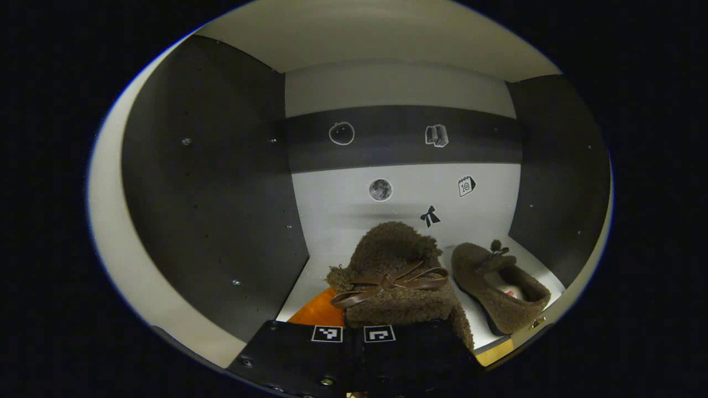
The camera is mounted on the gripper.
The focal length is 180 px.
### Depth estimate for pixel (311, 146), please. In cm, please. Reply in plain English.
The range from the camera to pixel (311, 146) is 27.7 centimetres.

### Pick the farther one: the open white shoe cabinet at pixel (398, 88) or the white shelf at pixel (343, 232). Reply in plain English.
Comparing how far the open white shoe cabinet at pixel (398, 88) and the white shelf at pixel (343, 232) are from the camera, the farther is the white shelf.

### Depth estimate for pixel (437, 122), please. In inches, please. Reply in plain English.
The depth of pixel (437, 122) is 10.0 inches.

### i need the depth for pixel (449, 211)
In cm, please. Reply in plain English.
Pixel (449, 211) has a depth from the camera of 30.2 centimetres.

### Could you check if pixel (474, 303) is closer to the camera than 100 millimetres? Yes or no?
no

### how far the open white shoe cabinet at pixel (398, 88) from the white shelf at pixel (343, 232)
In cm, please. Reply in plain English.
The open white shoe cabinet at pixel (398, 88) and the white shelf at pixel (343, 232) sit about 31.3 centimetres from each other.

